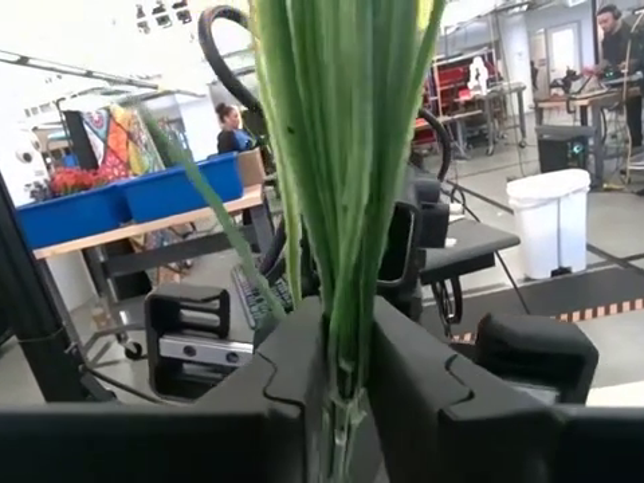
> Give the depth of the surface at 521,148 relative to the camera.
That's 5020 millimeters.
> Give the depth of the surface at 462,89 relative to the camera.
That's 5169 millimeters.
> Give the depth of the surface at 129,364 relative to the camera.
That's 2817 millimeters.
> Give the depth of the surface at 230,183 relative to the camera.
That's 2084 millimeters.
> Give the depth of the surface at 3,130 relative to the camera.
That's 3575 millimeters.
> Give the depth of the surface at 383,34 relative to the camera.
That's 80 millimeters.
